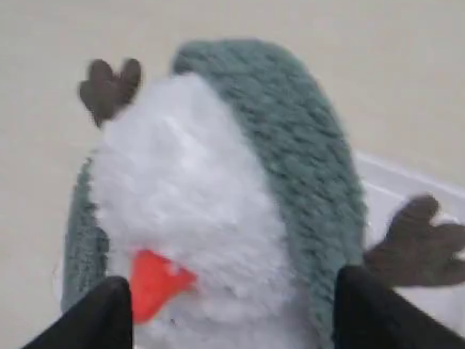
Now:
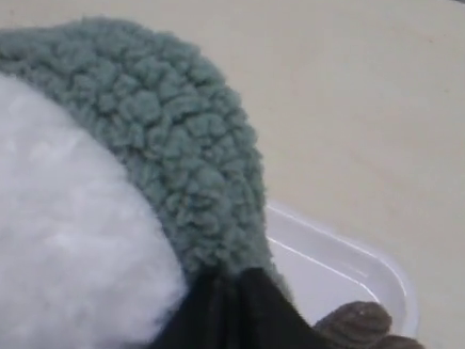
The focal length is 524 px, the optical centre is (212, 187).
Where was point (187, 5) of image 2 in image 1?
[302, 11]
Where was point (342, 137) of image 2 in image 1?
[437, 105]
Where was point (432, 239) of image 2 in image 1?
out of view
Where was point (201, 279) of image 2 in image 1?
on the gripper
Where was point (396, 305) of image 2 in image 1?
out of view
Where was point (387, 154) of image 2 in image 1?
out of view
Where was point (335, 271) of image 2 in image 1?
hidden
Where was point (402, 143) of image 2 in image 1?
out of view
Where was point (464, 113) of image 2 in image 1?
out of view
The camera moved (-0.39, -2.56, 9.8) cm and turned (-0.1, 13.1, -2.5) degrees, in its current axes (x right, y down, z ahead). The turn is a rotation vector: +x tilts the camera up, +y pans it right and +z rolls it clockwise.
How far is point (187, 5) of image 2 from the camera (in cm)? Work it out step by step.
Match in image 1: (302, 11)
Lens distortion: small
Corrected for the turn = (302, 11) rotated by (0.1, -13.1, 2.5) degrees = (189, 14)
Parallax in y = 14 - 5 = 9 px, too small to triangulate
Estimated depth ≈ 37.6 cm
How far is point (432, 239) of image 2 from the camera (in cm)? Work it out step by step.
Match in image 1: out of view, so can't triangulate
Estimated depth ≈ 29.6 cm
